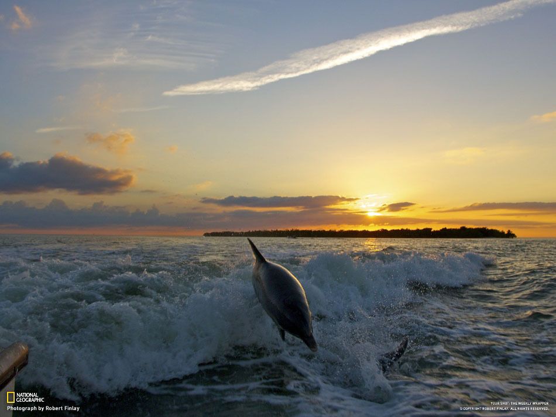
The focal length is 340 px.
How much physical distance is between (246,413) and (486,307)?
10972mm

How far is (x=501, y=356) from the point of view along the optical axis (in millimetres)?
7359

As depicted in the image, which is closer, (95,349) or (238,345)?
(95,349)

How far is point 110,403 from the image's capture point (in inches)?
200

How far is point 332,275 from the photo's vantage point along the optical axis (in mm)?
13992

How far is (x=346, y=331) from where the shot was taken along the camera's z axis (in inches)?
344

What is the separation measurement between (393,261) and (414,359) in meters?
13.5

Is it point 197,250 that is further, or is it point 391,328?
point 197,250

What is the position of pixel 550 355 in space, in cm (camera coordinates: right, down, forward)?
(608, 328, 748)

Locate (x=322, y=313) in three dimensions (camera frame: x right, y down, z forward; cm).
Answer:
(138, 326, 1044)

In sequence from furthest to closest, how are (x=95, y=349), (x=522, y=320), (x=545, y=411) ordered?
(x=522, y=320)
(x=95, y=349)
(x=545, y=411)

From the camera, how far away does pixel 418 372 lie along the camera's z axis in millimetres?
6473

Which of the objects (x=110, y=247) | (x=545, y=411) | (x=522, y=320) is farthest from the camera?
(x=110, y=247)

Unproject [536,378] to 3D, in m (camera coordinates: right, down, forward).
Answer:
(4.84, 3.18, 6.27)

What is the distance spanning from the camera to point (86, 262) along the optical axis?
11602 millimetres

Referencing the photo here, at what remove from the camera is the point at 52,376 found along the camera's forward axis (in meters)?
5.37

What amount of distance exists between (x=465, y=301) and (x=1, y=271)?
52.7 ft

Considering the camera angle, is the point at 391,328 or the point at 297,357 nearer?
the point at 297,357

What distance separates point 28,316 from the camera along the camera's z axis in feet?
21.1

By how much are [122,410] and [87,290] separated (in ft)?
13.6

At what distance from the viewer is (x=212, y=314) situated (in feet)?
25.5

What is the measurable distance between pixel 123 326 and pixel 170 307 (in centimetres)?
117

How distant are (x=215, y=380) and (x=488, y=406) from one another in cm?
445
